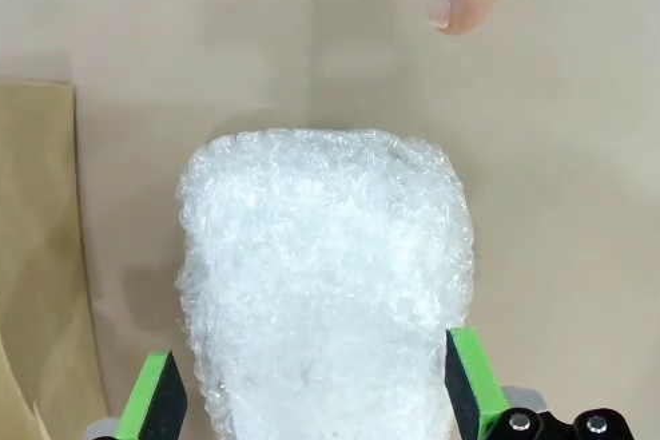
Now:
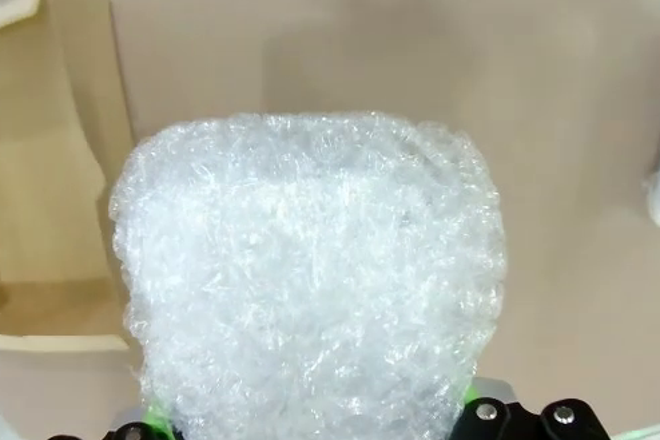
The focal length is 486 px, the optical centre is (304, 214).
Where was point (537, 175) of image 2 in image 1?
[635, 402]
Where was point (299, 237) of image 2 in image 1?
moved
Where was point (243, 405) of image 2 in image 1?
moved
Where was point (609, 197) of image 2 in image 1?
out of view
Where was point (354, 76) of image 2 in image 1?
hidden
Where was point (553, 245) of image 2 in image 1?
out of view
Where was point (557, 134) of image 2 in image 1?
out of view
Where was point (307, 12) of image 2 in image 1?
hidden
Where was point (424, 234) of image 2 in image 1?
moved
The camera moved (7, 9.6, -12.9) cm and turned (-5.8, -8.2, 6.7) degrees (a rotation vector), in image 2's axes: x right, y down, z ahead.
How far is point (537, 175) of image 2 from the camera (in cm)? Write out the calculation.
Match in image 1: (635, 402)
Lens distortion: too large to triangulate
Estimated depth ≈ 34.2 cm
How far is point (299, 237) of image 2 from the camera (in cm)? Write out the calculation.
Match in image 1: it moved, so can't triangulate
Estimated depth ≈ 10.0 cm
